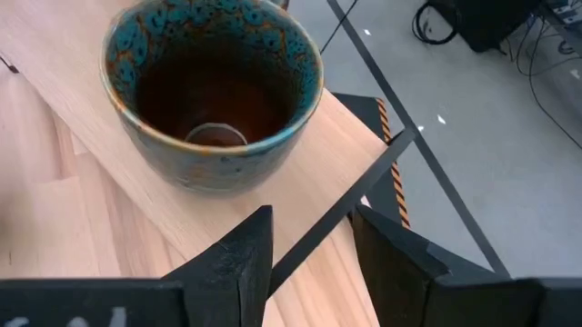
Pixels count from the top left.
Which sits closer to the camera, the surface at <459, 205> or the mug @ <214, 91>, in this frame?
The mug @ <214, 91>
Which sits closer to the camera, the surface at <45, 75> or the surface at <456, 137>, in this frame?
The surface at <45, 75>
Which sits closer to the camera, the surface at <465, 107> or the surface at <24, 21>, in this frame?
The surface at <24, 21>
Which sits closer to the camera, the surface at <74, 35> or the surface at <516, 175>, in this frame?
The surface at <74, 35>
Give the 3D distance separating the mug @ <214, 91> and the surface at <45, 75>.
14.9 cm
